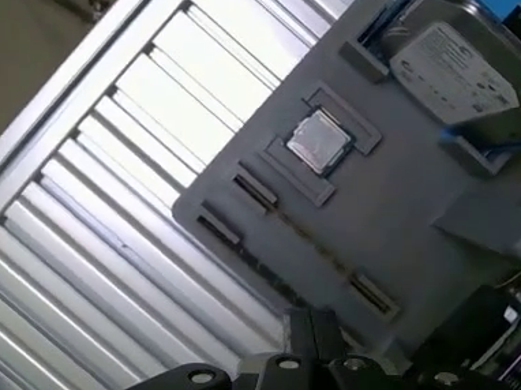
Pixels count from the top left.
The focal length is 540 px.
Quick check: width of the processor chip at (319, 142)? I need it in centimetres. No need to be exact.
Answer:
~4 centimetres
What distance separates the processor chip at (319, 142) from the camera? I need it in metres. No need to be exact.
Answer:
~0.36 metres
